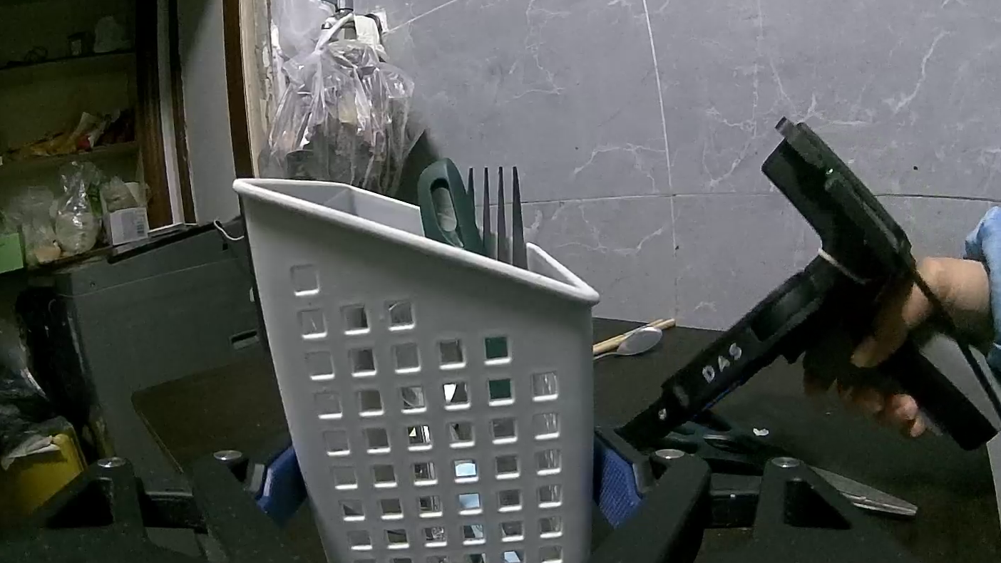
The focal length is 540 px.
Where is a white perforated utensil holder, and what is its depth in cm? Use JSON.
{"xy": [437, 371], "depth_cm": 11.2}
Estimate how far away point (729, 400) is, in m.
0.357
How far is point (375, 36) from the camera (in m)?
0.766
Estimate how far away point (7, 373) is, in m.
1.215
